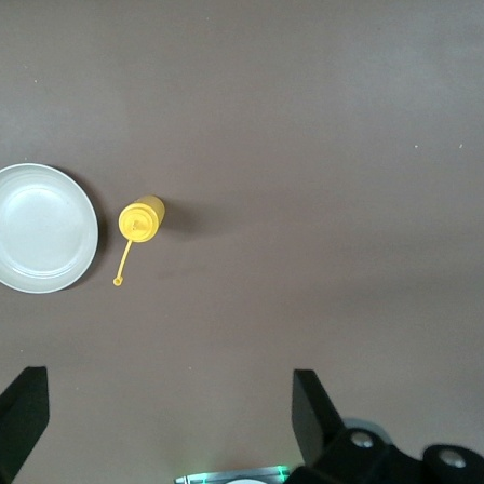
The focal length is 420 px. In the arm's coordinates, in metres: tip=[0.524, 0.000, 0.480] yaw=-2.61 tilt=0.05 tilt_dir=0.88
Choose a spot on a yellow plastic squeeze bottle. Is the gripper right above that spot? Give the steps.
Yellow plastic squeeze bottle: at (142, 218)
Going straight down, the gripper lands at: (205, 223)
Offset right in the image ≈ -0.070 m
Offset up in the image ≈ 0.026 m
Image right, in the arm's axes = (cos(yaw), sin(yaw)) = (cos(-2.61), sin(-2.61)) = (-0.862, -0.507)
Image up, in the arm's axes = (-sin(yaw), cos(yaw)) = (0.507, -0.862)
Move = offset right · image right + offset up · image up = -0.070 · (-0.862, -0.507) + 0.026 · (0.507, -0.862) = (0.074, 0.013) m
Goal = tip + move = (0.524, 0.000) + (0.074, 0.013) = (0.598, 0.013) m
Length of the move = √(0.074² + 0.013²) = 0.075 m
Lined up (within 0.02 m)? 0.075 ≥ 0.02, so no
